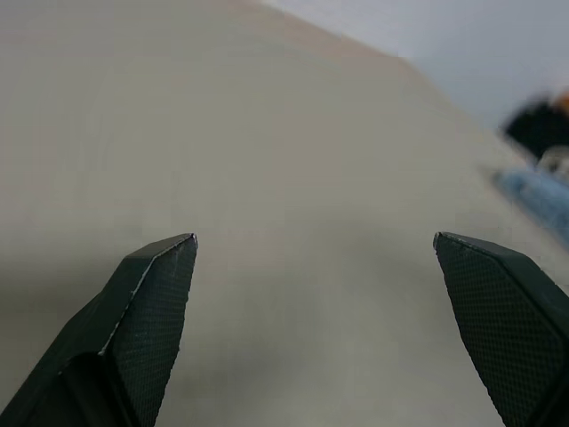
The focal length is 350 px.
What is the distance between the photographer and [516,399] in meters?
0.067

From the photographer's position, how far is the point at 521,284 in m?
0.068

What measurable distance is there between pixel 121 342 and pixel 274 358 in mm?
75

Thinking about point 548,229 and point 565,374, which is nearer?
point 565,374

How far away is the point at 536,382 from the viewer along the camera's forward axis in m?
0.062

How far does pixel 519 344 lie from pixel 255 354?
80 millimetres

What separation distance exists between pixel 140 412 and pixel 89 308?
0.021 meters

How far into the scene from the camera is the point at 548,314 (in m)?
0.061

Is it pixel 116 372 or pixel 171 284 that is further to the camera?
pixel 171 284

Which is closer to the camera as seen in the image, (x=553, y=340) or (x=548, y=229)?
(x=553, y=340)

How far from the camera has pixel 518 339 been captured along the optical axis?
0.220ft

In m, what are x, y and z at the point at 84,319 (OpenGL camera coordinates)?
(-0.036, -0.019, -0.062)

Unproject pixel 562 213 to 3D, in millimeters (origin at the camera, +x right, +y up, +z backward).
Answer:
(328, 1, -408)

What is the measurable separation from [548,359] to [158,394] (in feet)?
0.241

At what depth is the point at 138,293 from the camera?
0.066 metres

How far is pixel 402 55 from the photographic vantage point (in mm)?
816

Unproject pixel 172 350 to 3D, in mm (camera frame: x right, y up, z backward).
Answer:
(-25, -31, -80)

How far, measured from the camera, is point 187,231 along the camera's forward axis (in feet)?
0.545

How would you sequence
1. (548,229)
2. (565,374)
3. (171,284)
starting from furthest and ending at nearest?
(548,229) → (171,284) → (565,374)

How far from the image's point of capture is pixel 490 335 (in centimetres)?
7.6

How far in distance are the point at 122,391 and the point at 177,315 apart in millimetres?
25

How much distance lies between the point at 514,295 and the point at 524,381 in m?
0.016

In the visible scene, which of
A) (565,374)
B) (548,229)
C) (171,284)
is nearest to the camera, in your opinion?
(565,374)
